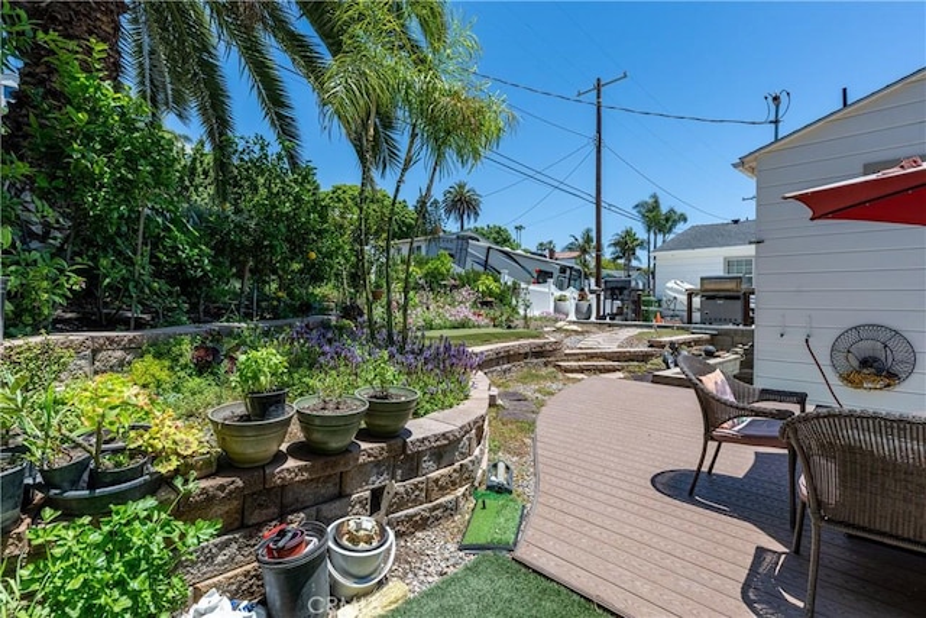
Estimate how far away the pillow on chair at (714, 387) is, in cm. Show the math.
Edges: (712, 371), (734, 402)
Real span ≈ 30.5 cm
Span in pixels = sqrt((734 - 712)^2 + (402 - 371)^2) = 38 px
Focal length ≈ 430 px
Distance = focal length * real span / span in pixels = 430 * 30.5 / 38 = 345.1 cm
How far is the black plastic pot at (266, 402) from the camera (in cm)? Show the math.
Edges: (245, 408), (286, 402)
Real span ≈ 20.0 cm
Span in pixels = sqrt((286 - 245)^2 + (408 - 402)^2) = 41 px
Distance = focal length * real span / span in pixels = 430 * 20.0 / 41 = 209.8 cm
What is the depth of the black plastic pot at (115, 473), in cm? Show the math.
Edges: (88, 480), (144, 468)
Real span ≈ 22.4 cm
Span in pixels = sqrt((144 - 88)^2 + (480 - 468)^2) = 57 px
Distance = focal length * real span / span in pixels = 430 * 22.4 / 57 = 169.0 cm
